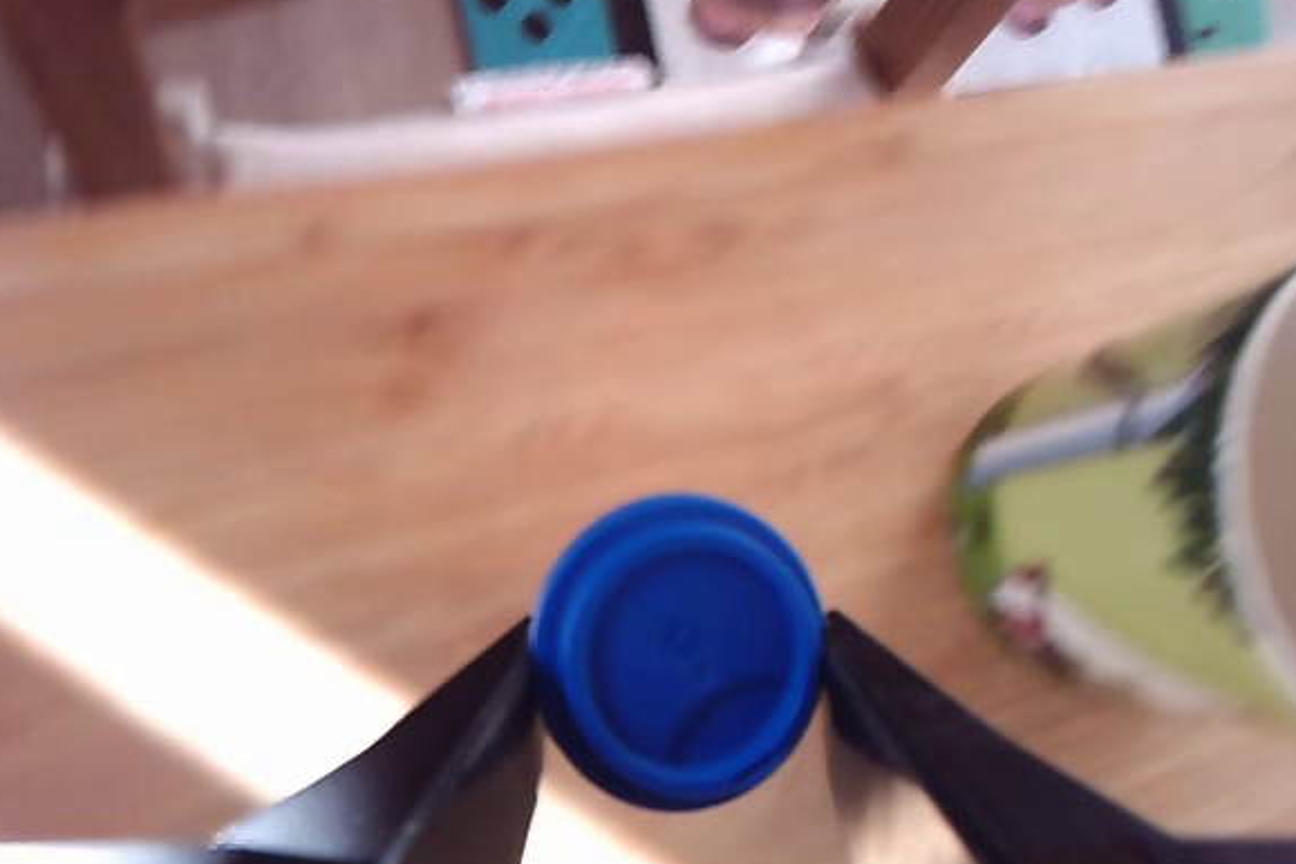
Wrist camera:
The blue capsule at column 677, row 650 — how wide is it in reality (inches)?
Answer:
roughly 1.3in
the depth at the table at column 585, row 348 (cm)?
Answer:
roughly 20.6cm
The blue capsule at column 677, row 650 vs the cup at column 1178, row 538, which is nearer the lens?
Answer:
the blue capsule
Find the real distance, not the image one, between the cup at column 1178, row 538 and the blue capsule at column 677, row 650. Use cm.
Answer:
roughly 9.4cm
